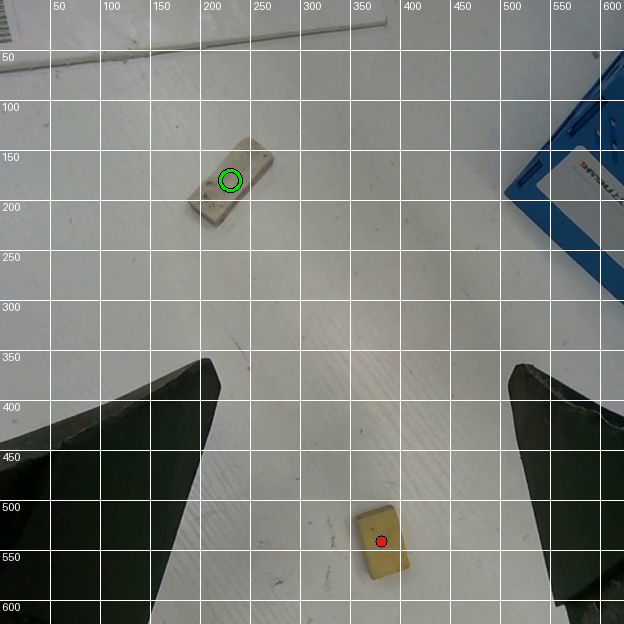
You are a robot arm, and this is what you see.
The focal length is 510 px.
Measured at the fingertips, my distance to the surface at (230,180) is 19.3cm.
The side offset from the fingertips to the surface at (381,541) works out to 0.5cm right.
